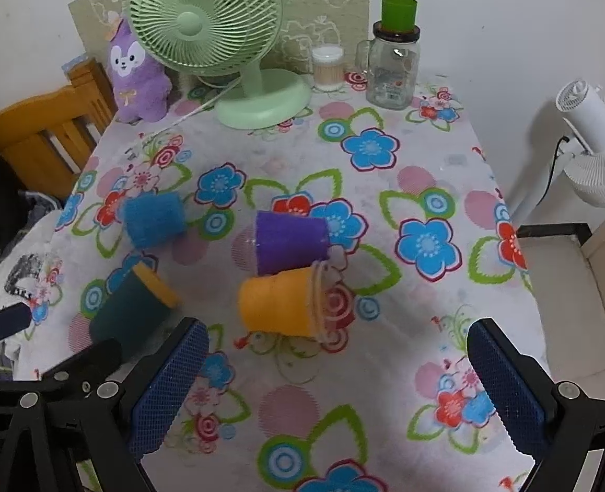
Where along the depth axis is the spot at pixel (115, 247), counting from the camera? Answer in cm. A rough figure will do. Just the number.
42
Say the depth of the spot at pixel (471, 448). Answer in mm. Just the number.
245
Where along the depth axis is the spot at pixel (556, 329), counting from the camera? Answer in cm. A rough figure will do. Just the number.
95
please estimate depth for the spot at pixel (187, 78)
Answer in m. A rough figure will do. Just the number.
0.61
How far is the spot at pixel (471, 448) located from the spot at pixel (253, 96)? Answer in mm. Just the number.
605
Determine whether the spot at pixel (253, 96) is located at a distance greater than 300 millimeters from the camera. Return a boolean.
True
